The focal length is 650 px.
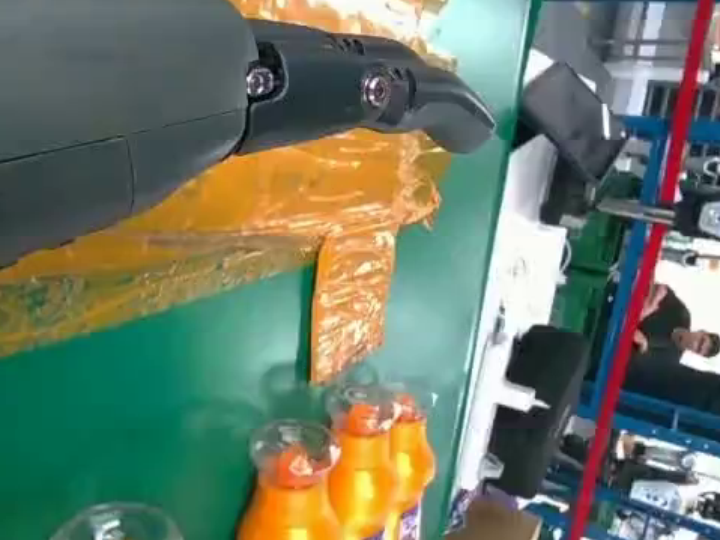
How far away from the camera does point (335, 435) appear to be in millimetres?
535

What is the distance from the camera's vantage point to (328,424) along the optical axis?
0.56 m

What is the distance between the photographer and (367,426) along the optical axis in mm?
532

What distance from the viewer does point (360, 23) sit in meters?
0.47
